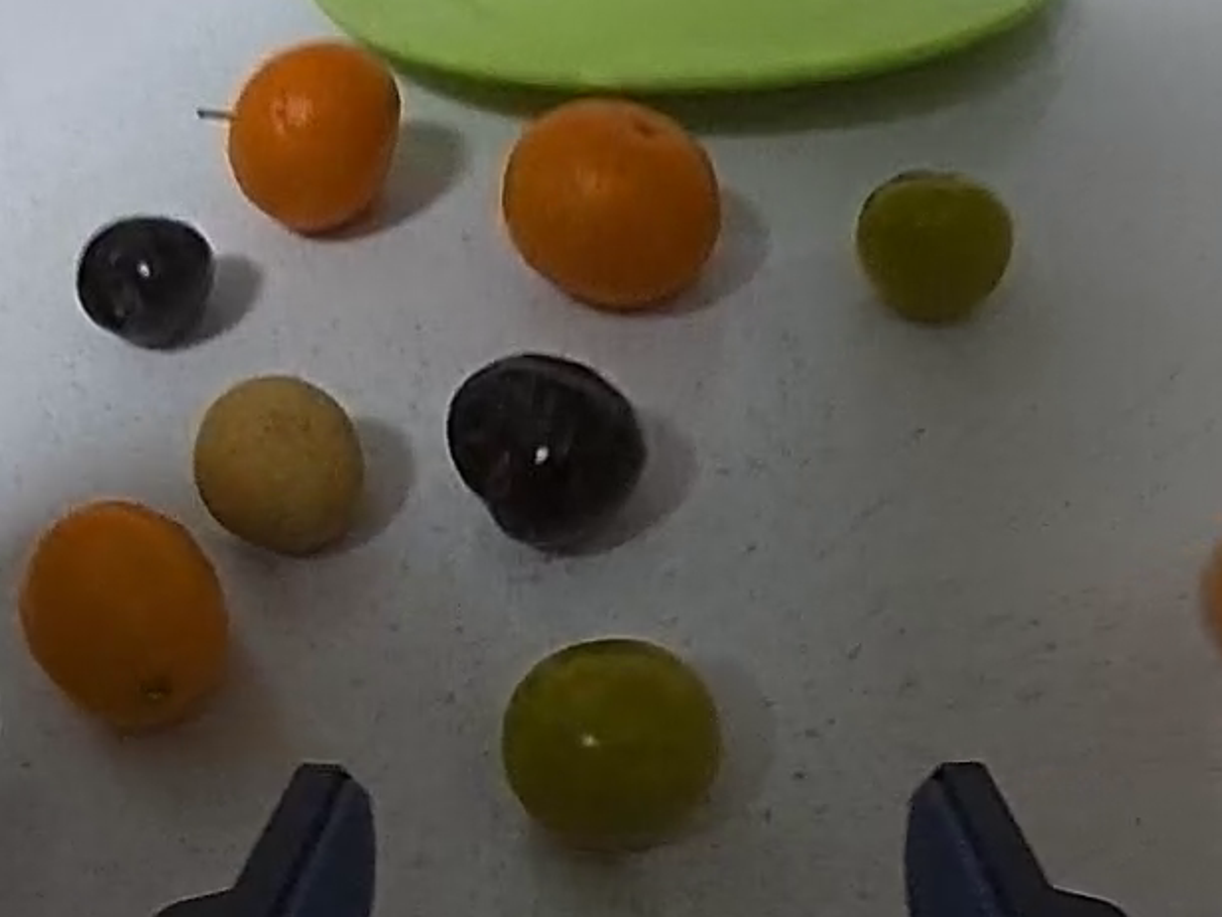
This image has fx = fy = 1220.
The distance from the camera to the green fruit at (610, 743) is 0.143 metres.
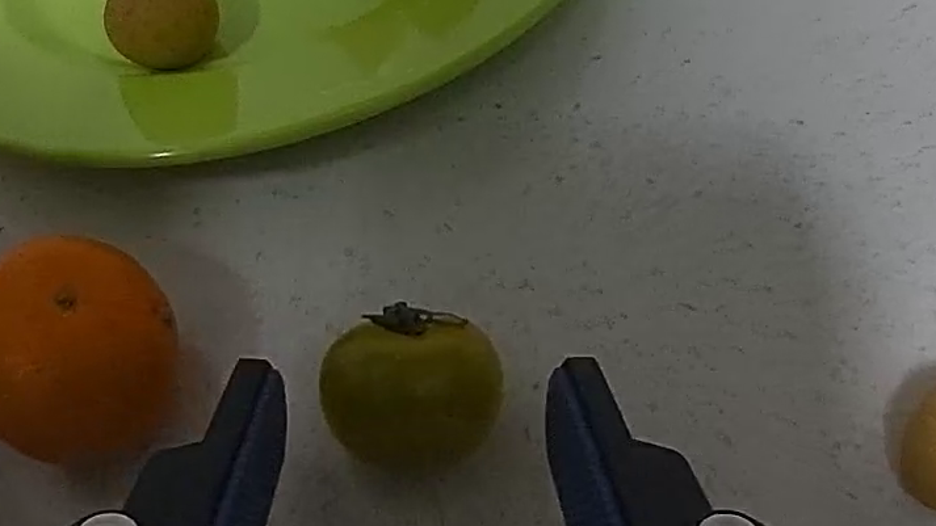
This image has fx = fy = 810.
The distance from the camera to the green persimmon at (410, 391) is 0.117 metres.
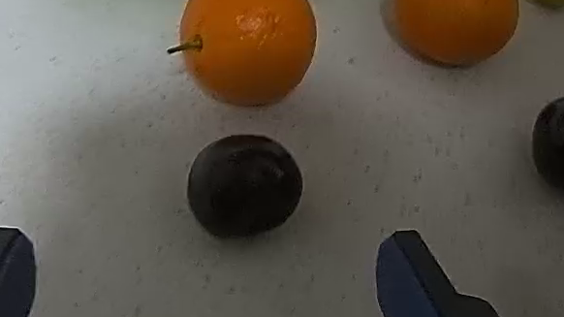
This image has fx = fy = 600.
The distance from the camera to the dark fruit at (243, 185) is 0.138 metres.
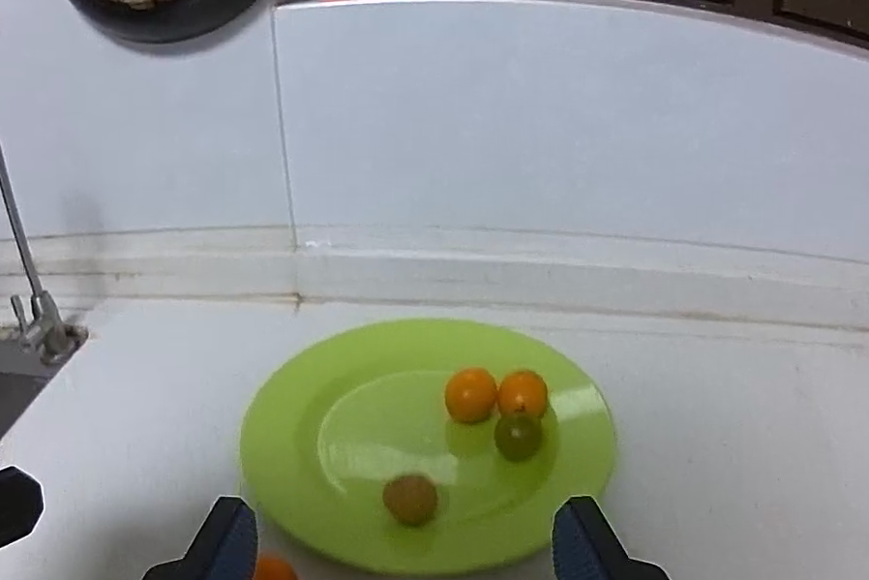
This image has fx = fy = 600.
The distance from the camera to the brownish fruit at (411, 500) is 0.288 metres.
